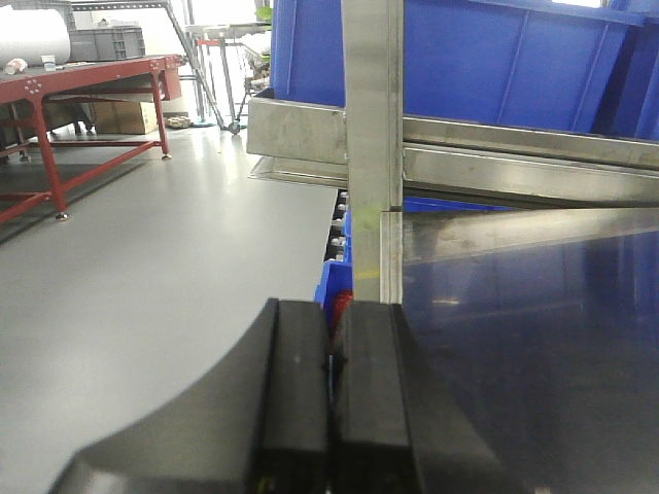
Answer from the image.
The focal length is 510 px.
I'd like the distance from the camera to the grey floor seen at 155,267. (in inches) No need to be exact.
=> 82 inches
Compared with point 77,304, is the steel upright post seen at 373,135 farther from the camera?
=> no
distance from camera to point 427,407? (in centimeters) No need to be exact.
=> 8 centimeters
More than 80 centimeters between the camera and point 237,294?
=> yes
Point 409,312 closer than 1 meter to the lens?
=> yes
